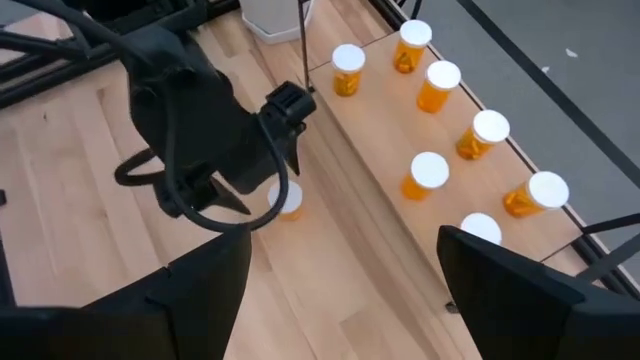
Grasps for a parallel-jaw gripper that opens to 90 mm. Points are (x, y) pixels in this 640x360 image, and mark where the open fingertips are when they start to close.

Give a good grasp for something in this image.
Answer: [[461, 121], [502, 153]]

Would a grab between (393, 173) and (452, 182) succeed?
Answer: Yes

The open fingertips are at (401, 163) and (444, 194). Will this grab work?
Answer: Yes

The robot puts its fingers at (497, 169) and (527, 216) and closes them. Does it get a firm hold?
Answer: No

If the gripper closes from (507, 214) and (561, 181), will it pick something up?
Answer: Yes

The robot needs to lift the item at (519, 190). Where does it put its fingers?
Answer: [[517, 174], [551, 221]]

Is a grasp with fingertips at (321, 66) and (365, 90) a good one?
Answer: Yes

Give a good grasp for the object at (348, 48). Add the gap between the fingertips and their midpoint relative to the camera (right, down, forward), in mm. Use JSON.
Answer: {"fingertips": [[324, 69], [370, 73]], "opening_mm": 66, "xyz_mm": [44, -159, 471]}

